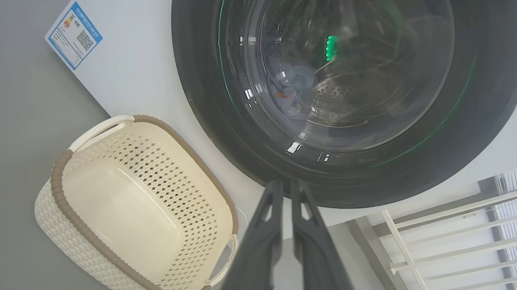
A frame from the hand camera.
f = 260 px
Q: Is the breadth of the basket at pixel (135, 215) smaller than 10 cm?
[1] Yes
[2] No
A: 2
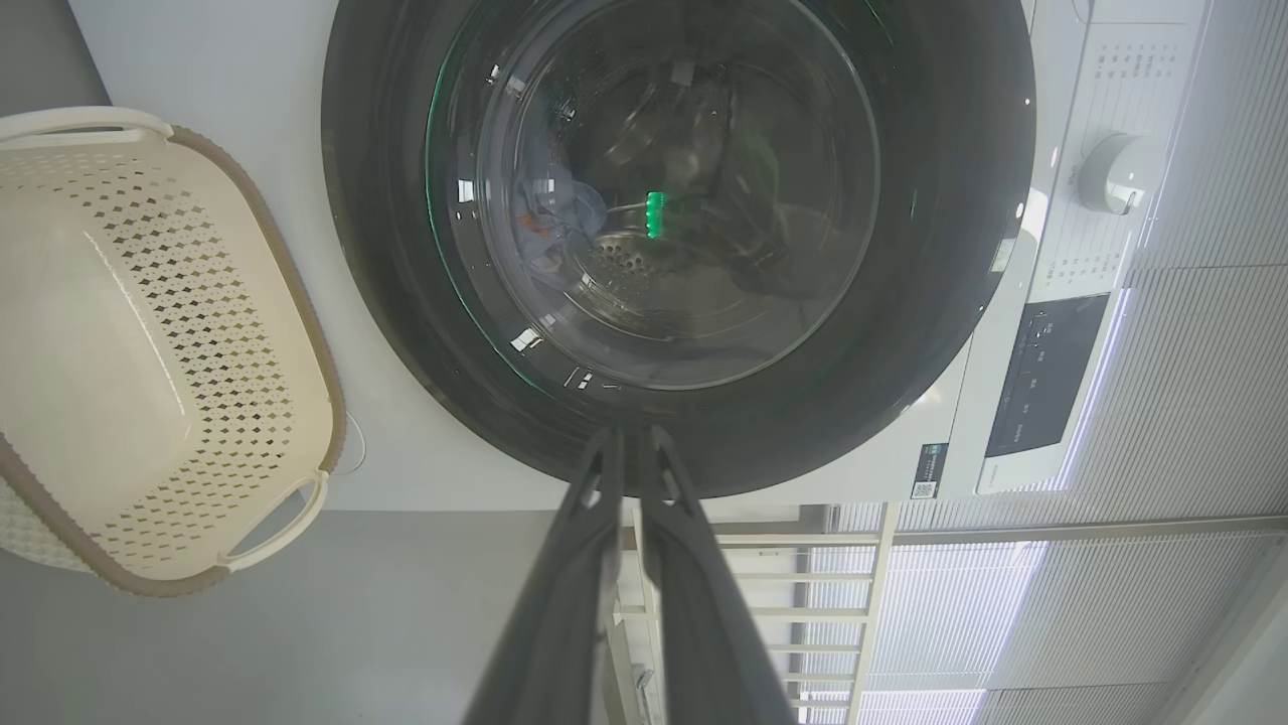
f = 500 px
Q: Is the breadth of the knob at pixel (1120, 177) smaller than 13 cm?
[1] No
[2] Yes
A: 2
